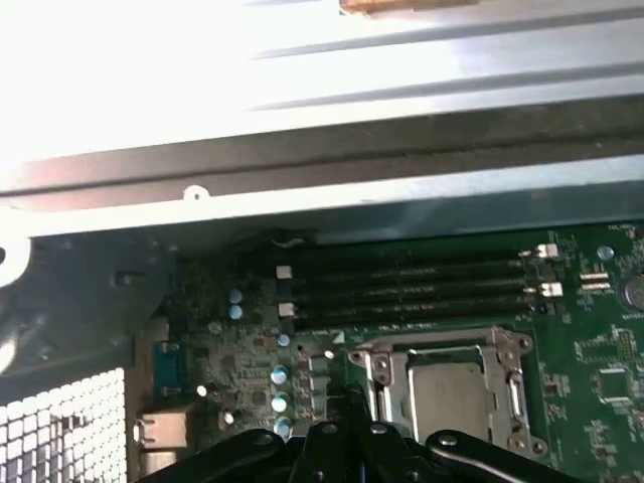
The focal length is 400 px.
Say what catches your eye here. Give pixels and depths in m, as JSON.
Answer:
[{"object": "cpu cover", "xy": [443, 350], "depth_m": 0.220}]

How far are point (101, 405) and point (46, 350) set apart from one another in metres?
0.07

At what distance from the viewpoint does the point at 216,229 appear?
7.06 inches

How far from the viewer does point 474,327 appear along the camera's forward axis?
22.2 centimetres

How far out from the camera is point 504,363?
21.3 centimetres

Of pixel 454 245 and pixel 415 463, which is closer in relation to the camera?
pixel 415 463

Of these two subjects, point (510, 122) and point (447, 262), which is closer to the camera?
point (510, 122)

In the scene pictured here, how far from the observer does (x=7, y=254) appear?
93 millimetres

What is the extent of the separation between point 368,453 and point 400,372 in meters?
0.12

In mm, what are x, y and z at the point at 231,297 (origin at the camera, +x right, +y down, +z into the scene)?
(-51, 29, 227)

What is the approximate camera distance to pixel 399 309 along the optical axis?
22.5cm

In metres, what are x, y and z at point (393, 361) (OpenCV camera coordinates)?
(0.039, 0.063, 0.216)

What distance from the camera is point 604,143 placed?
0.08 metres

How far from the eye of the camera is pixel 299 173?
0.09m

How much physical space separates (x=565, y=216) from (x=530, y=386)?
94 millimetres

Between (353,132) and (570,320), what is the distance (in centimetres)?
19.9

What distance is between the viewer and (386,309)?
0.23 meters

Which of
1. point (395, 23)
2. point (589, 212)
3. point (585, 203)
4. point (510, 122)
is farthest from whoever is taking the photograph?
point (395, 23)
